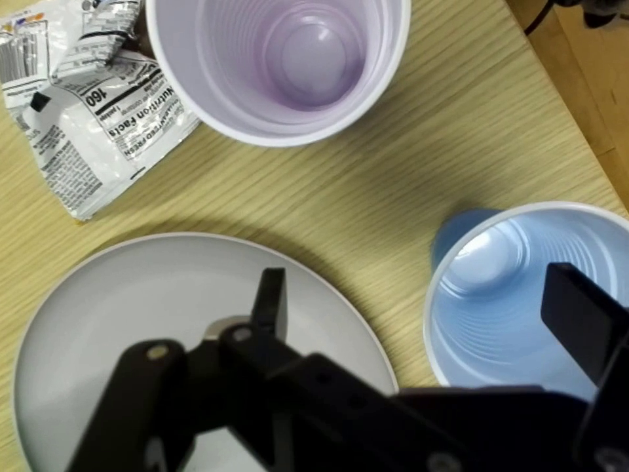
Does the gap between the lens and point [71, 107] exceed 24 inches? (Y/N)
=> N
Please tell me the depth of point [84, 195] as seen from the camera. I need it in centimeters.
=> I'd say 29.1 centimeters.
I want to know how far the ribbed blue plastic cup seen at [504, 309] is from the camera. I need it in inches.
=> Depth: 10.8 inches.
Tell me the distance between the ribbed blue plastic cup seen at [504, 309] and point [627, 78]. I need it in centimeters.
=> Straight line: 84.3 centimeters.
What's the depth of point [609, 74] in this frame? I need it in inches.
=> Point [609, 74] sits about 34.9 inches away.
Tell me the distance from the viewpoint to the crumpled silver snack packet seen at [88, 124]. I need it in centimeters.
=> The camera is 27.5 centimeters from the crumpled silver snack packet seen at [88, 124].
